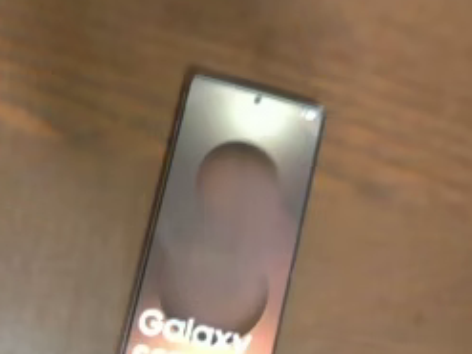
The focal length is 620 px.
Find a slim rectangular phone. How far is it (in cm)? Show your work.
Position in the image: (201, 330)
Edge pixels: (150, 227), (294, 260)
Size in pixels = √((294 - 150)² + (260 - 227)²) = 148 px
True size ≈ 7.7 cm
Depth = focal length × true size / size in pixels = 620 × 7.7 / 148 = 32.3 cm
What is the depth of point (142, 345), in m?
0.31
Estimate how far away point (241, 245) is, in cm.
32.0
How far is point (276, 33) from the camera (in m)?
0.35
